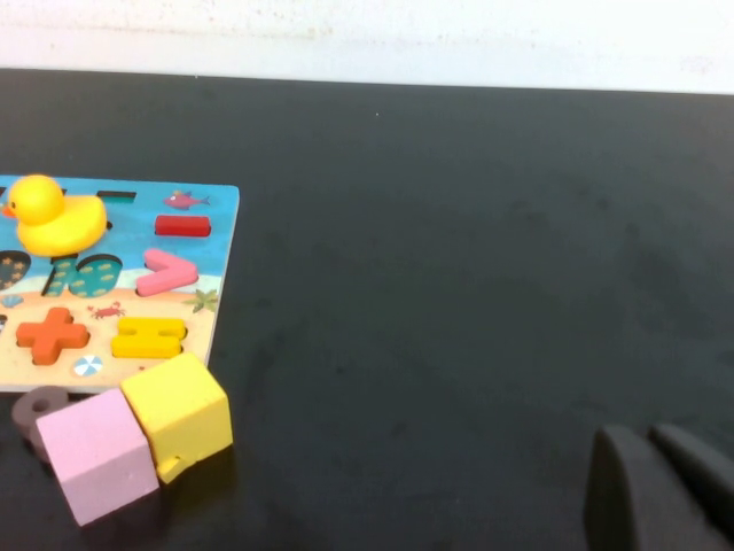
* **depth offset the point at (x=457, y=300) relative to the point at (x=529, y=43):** -18 centimeters
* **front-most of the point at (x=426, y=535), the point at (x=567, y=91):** the point at (x=426, y=535)
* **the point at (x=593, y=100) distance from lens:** 59 centimeters
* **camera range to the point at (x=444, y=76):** 60 centimeters
